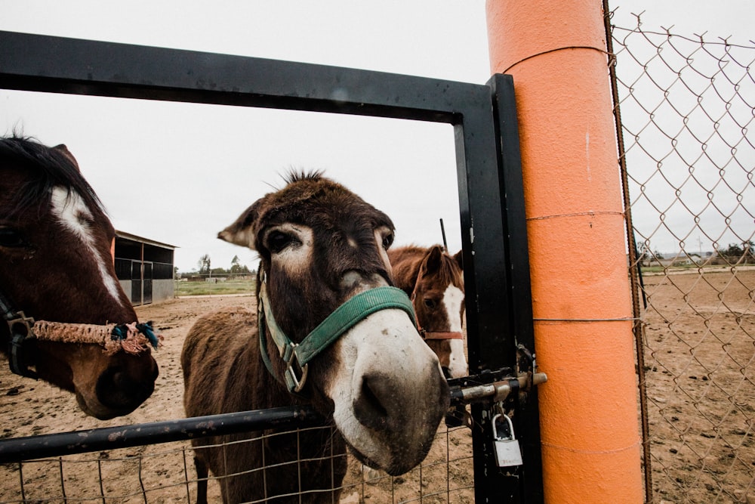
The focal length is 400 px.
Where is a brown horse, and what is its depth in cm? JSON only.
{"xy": [435, 299], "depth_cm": 167.8}
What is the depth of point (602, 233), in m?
0.628
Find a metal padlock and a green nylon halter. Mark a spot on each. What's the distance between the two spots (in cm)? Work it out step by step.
Metal padlock: pixel (506, 446), depth ~ 58.9 cm
Green nylon halter: pixel (323, 329), depth ~ 61.4 cm
Gap across the image ~ 32.0 cm
Depth gap = 61.4 - 58.9 = 2.5 cm
Distance = sqrt(gap across the image**2 + depth gap**2) = sqrt(32.0**2 + 2.5**2) = 32.1 cm
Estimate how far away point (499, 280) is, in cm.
65.5
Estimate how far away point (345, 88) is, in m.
0.616
